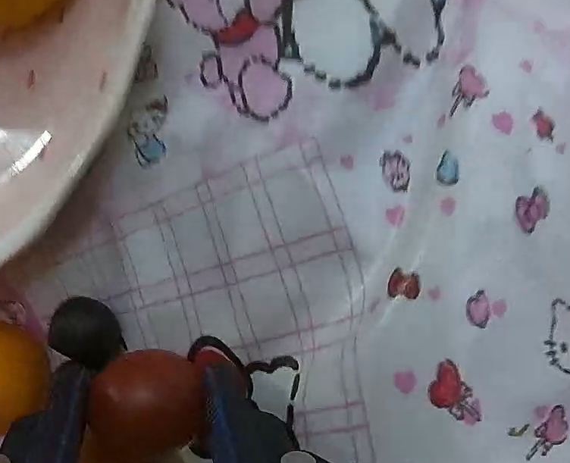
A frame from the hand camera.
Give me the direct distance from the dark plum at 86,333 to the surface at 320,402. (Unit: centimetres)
7.3cm
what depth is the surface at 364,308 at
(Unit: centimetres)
11.0cm
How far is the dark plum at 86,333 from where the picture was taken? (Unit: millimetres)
130mm
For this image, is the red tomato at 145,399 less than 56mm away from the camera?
no
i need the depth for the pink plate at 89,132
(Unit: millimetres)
119mm
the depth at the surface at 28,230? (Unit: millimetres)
118mm
